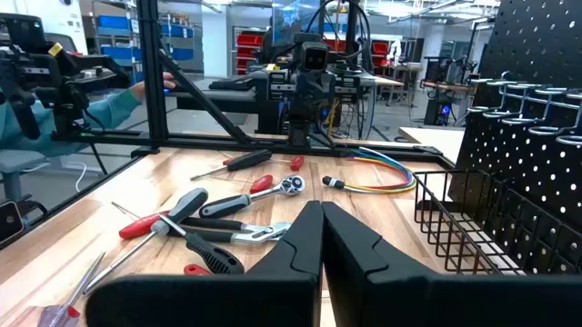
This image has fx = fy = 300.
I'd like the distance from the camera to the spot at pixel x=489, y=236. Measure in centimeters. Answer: 41.2 cm.
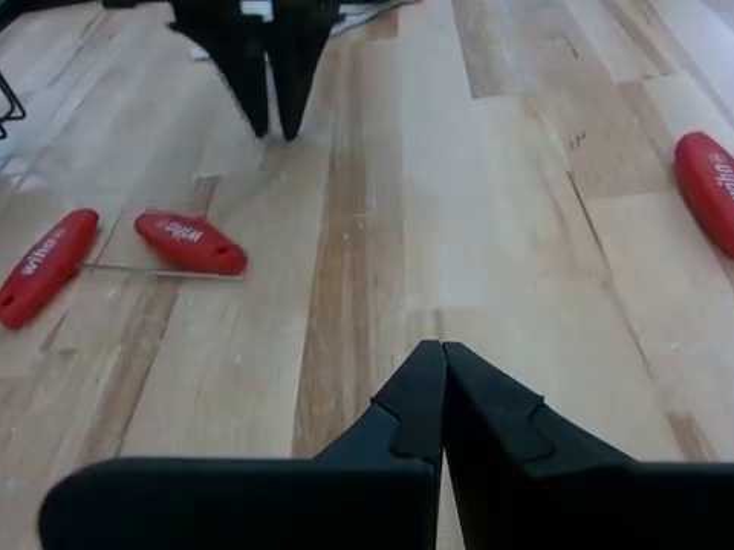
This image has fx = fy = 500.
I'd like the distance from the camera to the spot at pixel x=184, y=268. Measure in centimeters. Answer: 25.9 cm.
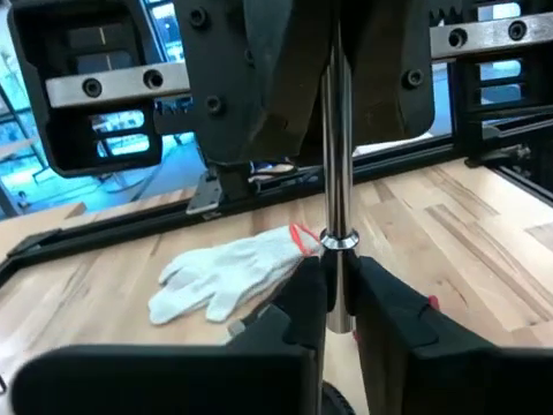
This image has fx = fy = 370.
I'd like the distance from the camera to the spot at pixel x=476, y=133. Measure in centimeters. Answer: 53.5 cm.
